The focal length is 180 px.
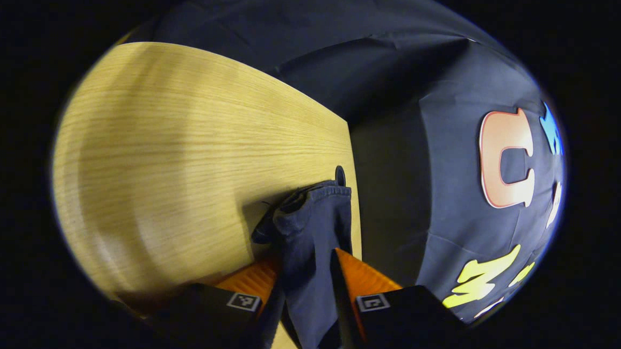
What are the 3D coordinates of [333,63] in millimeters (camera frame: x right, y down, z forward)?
(54, -324, 349)

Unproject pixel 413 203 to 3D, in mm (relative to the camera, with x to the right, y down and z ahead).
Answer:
(239, 73, 342)

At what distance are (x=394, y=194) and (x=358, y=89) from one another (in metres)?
0.31

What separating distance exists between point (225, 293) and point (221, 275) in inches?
1.52

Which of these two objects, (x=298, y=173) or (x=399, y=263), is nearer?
(x=298, y=173)

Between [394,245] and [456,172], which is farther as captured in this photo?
[394,245]

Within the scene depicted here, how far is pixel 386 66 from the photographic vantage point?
0.32m

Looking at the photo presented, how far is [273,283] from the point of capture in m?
0.08

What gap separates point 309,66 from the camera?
36.4cm

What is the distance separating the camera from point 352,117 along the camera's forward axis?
0.41 meters

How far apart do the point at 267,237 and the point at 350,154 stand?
338mm

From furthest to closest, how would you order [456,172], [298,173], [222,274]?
[456,172] → [298,173] → [222,274]

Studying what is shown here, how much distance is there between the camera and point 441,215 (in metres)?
0.31

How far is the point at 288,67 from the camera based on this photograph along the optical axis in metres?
0.37

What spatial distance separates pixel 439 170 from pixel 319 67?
16.04 inches

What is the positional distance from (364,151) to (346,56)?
0.938ft

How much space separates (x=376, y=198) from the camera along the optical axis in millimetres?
403

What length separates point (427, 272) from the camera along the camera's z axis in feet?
1.07

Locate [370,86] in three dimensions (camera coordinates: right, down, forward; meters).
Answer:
(0.147, -0.254, 0.363)

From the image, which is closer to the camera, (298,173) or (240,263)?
(240,263)

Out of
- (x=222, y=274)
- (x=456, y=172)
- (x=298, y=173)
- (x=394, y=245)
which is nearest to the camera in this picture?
(x=222, y=274)

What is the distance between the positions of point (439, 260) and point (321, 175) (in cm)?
42.5

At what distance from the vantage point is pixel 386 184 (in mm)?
384
